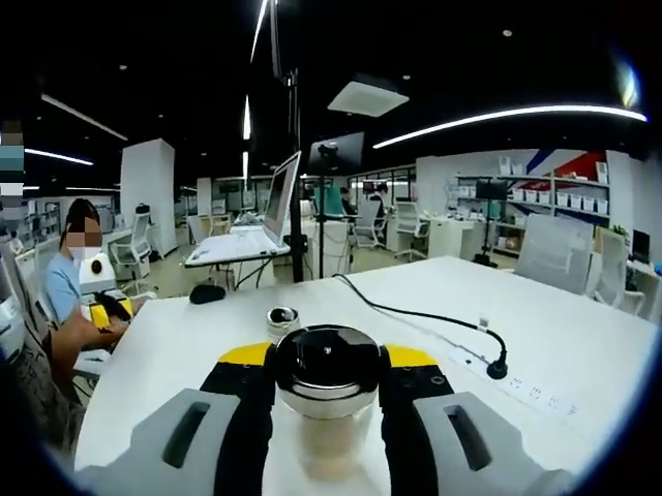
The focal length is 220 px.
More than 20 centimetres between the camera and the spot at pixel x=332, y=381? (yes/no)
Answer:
No.
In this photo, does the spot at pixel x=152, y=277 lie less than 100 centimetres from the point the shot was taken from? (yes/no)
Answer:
No.
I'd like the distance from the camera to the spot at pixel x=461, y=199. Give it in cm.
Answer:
I'd estimate 422.7 centimetres.
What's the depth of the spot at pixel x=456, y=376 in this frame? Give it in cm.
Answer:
Approximately 23.9 centimetres.
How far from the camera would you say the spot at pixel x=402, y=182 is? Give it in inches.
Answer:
The depth is 204.1 inches.
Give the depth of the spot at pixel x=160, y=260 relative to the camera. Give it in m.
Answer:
3.419 metres.
